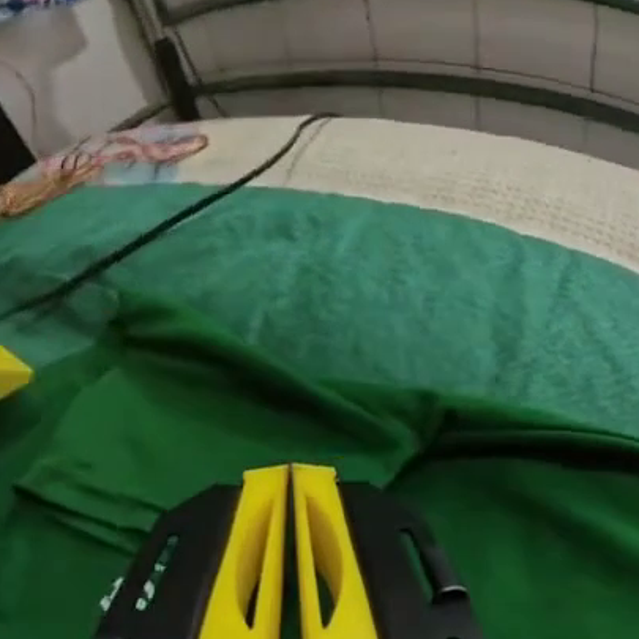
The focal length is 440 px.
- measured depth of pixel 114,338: 12.1 inches
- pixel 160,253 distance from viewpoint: 15.8 inches
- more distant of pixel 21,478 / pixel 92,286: pixel 92,286
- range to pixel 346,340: 11.0 inches
